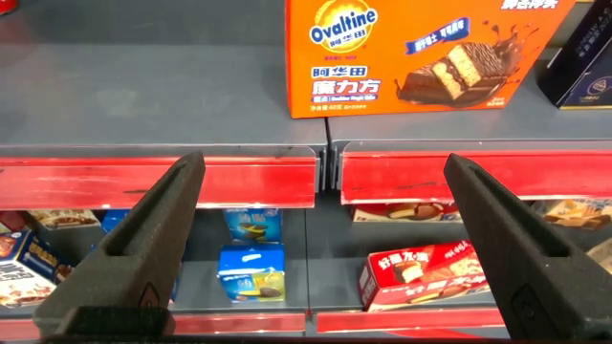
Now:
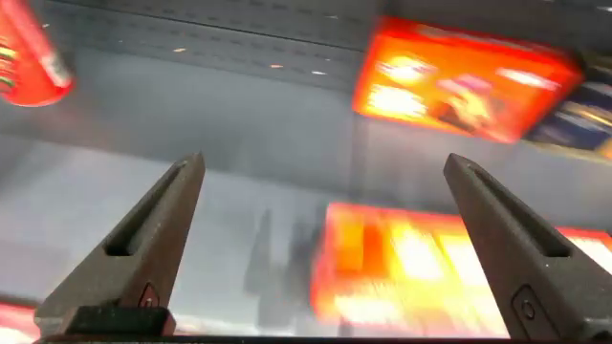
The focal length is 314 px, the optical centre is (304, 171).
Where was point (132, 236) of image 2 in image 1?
on the gripper
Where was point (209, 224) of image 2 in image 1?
[173, 74]
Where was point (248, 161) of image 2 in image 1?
[207, 29]
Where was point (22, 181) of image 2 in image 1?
out of view
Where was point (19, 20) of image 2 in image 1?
out of view
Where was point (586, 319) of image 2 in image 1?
on the gripper
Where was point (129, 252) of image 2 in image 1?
on the gripper
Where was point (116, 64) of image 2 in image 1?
out of view
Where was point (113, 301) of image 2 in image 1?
on the gripper
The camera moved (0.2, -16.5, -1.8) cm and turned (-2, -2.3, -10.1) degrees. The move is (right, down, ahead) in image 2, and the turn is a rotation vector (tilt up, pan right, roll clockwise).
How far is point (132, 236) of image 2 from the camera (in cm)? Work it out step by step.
Same point in image 1: it moves with the camera, so can't triangulate
Estimated depth: about 8.2 cm
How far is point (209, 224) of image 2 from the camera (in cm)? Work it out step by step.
Same point in image 1: (173, 74)
Lens distortion: small
Without the rotation = (173, 74) rotated by (2, 2.3, 10.1) degrees = (206, 43)
Disparity in y = 43 - 224 = -181 px
Pixels from centre = 43 - 171 = -128 px
Depth = (focal length * move down - pixels from centre * move ahead) / disparity = (314 * (-16.5) - (-128) * (-1.8)) / (-181) = (-5181 - 230.4) / (-181) = -5411.4 / (-181) = 29.9 cm
